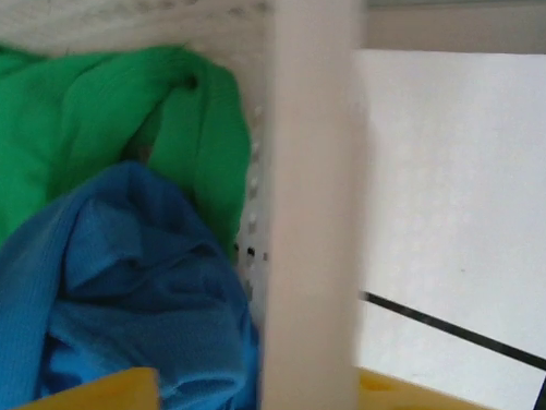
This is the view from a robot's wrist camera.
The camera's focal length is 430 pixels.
forward reach from the fingertips to the blue cloth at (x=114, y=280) - 0.051 meters
forward reach from the fingertips to the white tile at (x=473, y=246) - 0.060 meters
gripper lateral delta to the white tile at (x=473, y=246) - right: 0.081 meters
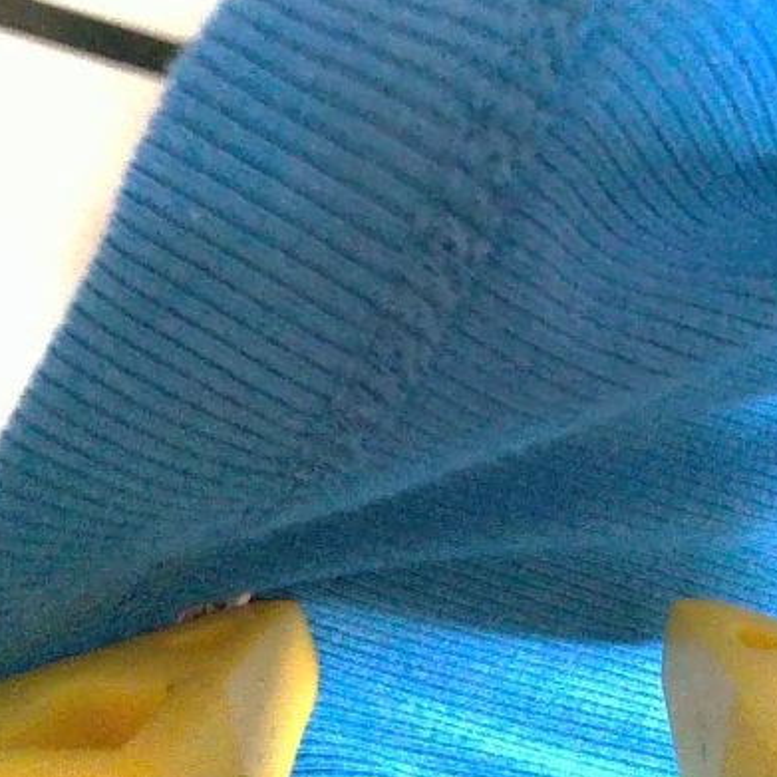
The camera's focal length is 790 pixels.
gripper lateral delta to the blue cloth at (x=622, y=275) - right: 0.013 meters
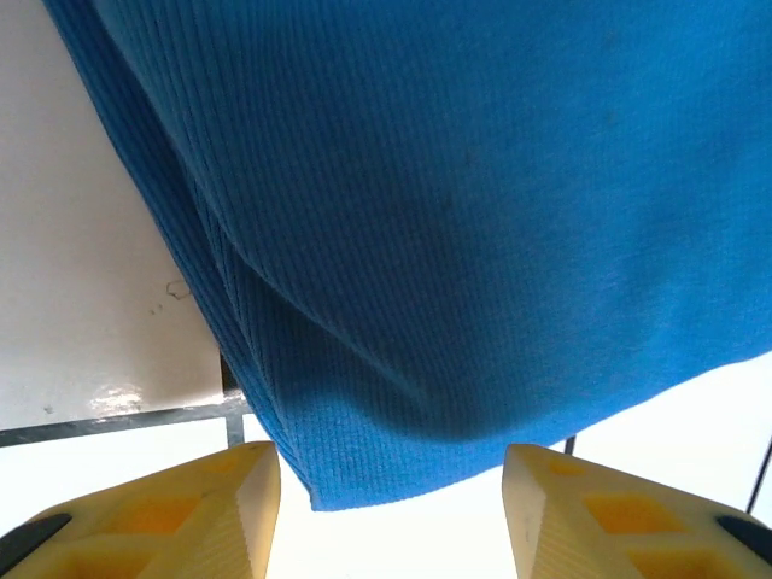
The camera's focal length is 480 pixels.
gripper lateral delta to the blue cloth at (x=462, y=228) - right: 0.015 meters
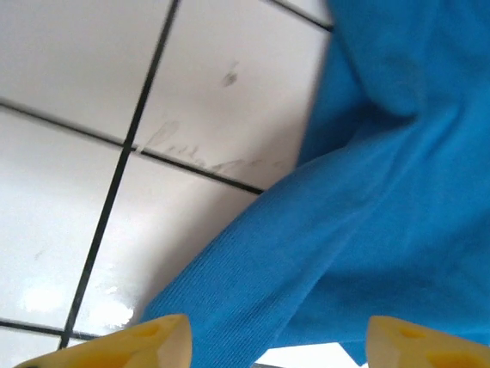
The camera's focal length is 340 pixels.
gripper lateral delta to the white tile at (x=228, y=107) - left: 0.026 meters
